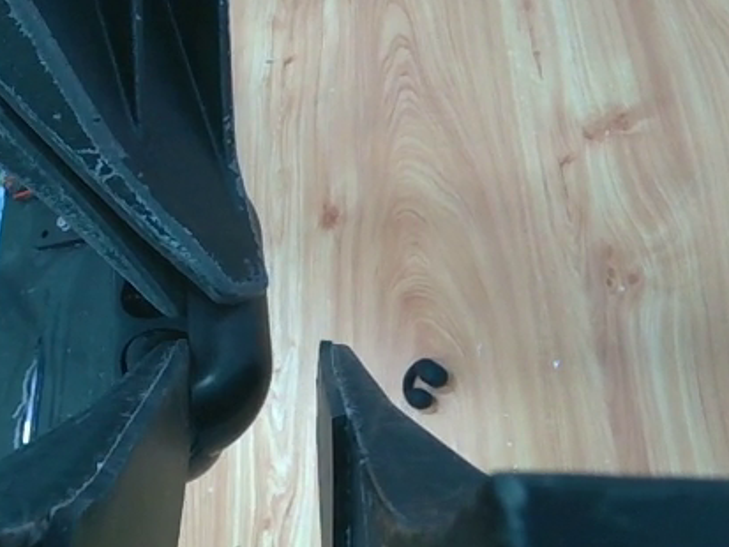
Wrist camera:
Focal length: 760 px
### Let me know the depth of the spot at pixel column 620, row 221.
419mm

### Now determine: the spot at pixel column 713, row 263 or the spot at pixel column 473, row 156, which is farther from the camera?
the spot at pixel column 473, row 156

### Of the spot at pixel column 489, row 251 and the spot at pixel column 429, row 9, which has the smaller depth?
the spot at pixel column 489, row 251

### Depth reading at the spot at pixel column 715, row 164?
414mm

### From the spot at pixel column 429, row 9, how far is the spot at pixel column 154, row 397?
450mm

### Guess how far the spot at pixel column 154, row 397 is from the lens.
109mm

